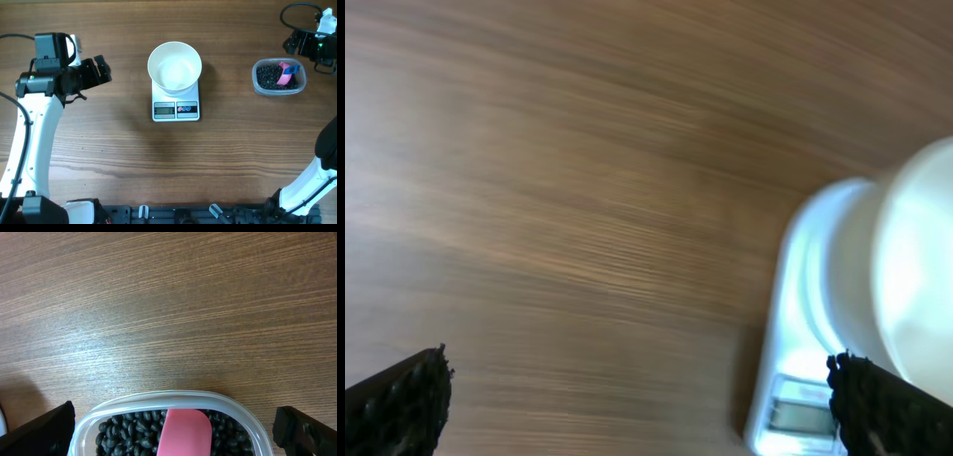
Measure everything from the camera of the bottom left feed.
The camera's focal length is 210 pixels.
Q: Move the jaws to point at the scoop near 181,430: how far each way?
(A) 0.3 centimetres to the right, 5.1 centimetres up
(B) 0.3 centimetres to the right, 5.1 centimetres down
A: B
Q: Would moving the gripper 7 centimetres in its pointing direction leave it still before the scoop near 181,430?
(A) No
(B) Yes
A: A
